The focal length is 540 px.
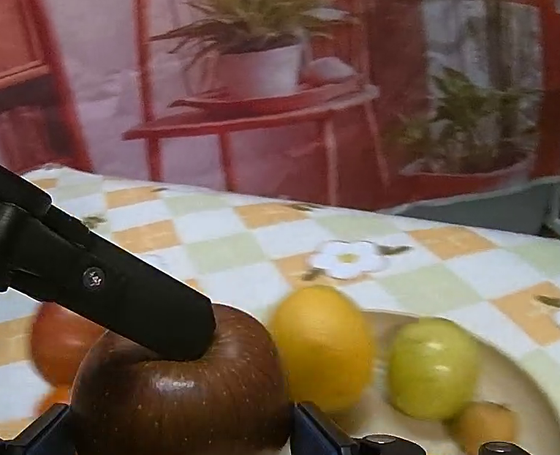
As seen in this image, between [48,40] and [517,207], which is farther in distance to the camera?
[517,207]

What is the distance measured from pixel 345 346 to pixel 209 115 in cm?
74.3

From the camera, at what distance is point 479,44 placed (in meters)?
0.999

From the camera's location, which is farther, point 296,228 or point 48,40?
point 48,40

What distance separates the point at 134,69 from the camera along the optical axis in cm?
84.9

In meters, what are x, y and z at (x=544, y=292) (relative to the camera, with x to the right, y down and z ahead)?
(0.180, 0.038, 0.336)

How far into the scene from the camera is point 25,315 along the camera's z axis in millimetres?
364

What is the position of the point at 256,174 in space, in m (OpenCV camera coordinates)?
(-0.042, -0.096, 0.988)

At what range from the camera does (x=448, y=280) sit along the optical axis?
0.361 m

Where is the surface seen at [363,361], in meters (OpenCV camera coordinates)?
(0.038, 0.058, 0.238)

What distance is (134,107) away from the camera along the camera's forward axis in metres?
0.877

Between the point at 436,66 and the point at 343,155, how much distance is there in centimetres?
25.8

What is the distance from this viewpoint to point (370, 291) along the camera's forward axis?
35.8 centimetres

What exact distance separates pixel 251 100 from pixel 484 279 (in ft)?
2.134

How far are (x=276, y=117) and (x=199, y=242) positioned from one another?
555 mm

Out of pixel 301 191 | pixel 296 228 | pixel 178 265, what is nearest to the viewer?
pixel 178 265

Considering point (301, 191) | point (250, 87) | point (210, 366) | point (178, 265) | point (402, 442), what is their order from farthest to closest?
point (301, 191) > point (250, 87) > point (178, 265) > point (210, 366) > point (402, 442)

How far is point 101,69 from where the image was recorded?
0.833 meters

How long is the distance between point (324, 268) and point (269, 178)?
2.038ft

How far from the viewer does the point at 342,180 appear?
1040 mm

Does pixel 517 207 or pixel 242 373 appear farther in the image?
pixel 517 207

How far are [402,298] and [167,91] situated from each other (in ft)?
2.159

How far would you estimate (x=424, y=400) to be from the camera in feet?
0.756
